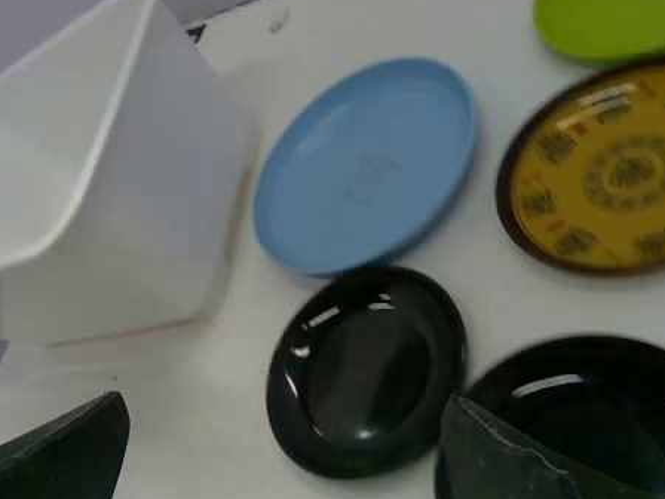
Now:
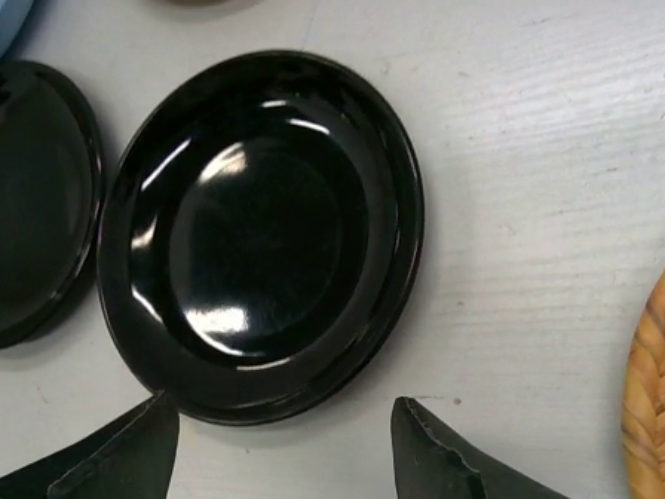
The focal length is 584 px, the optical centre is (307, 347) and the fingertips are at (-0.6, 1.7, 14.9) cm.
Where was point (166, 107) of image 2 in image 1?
[546, 350]
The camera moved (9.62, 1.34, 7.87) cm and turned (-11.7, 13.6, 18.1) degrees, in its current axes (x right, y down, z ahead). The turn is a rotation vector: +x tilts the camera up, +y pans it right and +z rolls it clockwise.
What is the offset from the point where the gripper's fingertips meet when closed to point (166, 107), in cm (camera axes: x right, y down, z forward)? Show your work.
In image 1: (546, 350)
Lens distortion: small
With the camera's turn undone = (546, 350) rotated by (11.7, -13.6, -18.1) degrees = (374, 183)
Disparity in x = 374 - 166 = 208 px
Pixels from centre = 374 - 307 = 67 px
Depth = (focal length * move right - pixels from centre * move ahead) / disparity = (584 * 9.62 - 67 * 7.87) / 208 = (5618.08 - 527.29) / 208 = 5090.79 / 208 = 24.5 cm
Right of the camera: about -6.0 cm
Down from the camera: about -10.2 cm
Offset = (right, down, depth) - fingertips = (-6.0, -10.2, 24.5) - (-0.6, 1.7, 14.9) = (-5.4, -11.9, 9.6) cm
Is that point where the fingertips would close? no
